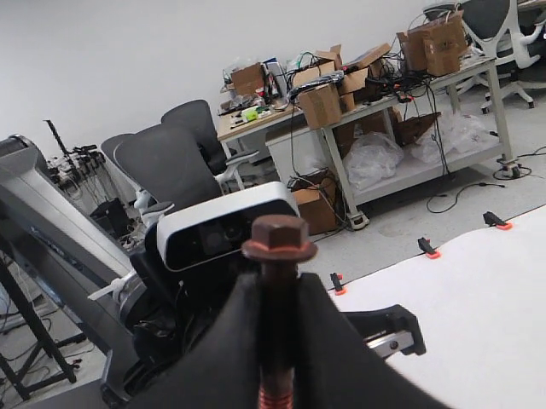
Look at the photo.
<question>Guess how far point (136, 49) is from the lens. Give it in meters.</question>
<answer>about 3.56 m</answer>
<question>I need the actual distance from point (286, 52) to point (10, 49), not the on-screen one. Give it in meters.</question>
<answer>about 2.28 m</answer>
<question>From the camera, how far is point (5, 131)? Give it in meters.</question>
<answer>about 3.65 m</answer>
<question>Checking: how far is point (5, 131) from point (422, 121)? Give it in meters.</question>
<answer>about 3.42 m</answer>
<question>What's the spatial distance between point (136, 49) and point (112, 190)? Give it in meters.</question>
<answer>about 1.29 m</answer>
<question>Depth reading at point (422, 121)? Give it in meters.</question>
<answer>about 2.53 m</answer>
<question>farther from camera: point (112, 190) or point (400, 34)?</question>
<answer>point (112, 190)</answer>
